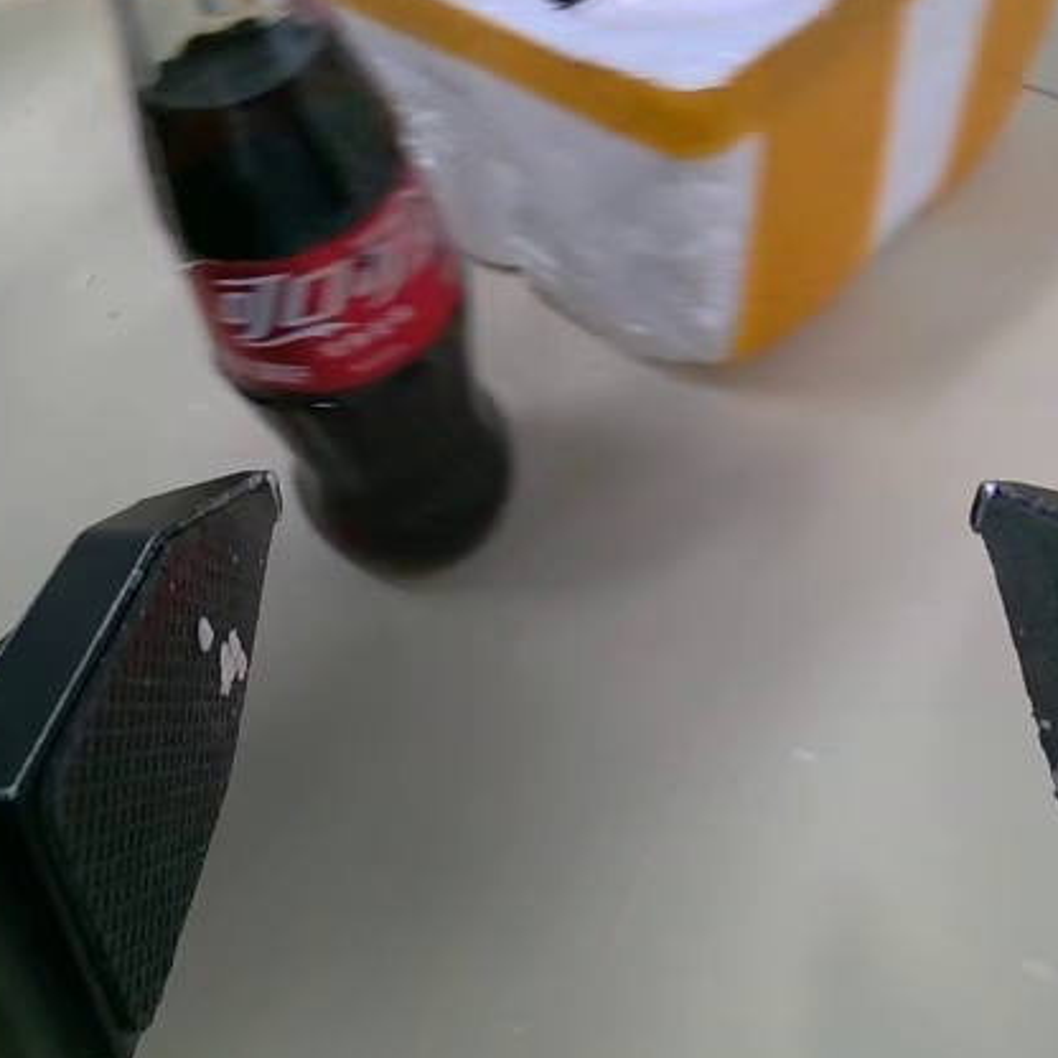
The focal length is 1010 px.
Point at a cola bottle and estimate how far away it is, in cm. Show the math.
Location: (326, 278)
Endpoints: (172, 235), (400, 148)
Size in the image = √((400 − 172)² + (235 − 148)²) = 244 px
Real size ≈ 4.4 cm
Distance = focal length × real size / size in the image = 1010 × 4.4 / 244 = 18.2 cm
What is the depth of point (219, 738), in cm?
8.2
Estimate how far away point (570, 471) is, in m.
0.262
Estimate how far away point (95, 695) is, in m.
0.063
